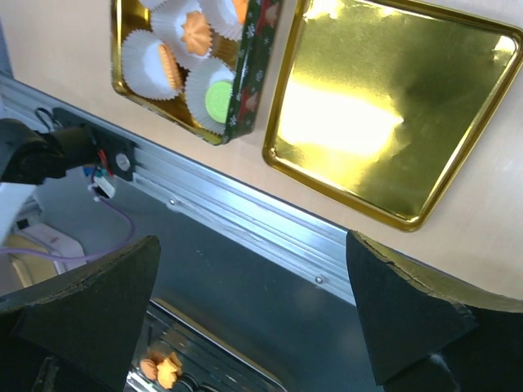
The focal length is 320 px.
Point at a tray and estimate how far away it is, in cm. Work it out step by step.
Location: (391, 86)
Opposite edges: (279, 81), (479, 134)
Size in the image = √((479 − 279)² + (134 − 81)²) = 207 px
Real size ≈ 18.1 cm
Depth = focal length × real size / size in the image = 320 × 18.1 / 207 = 28.0 cm
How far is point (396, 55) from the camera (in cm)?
26.0
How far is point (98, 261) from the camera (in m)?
0.11
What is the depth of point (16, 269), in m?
0.63
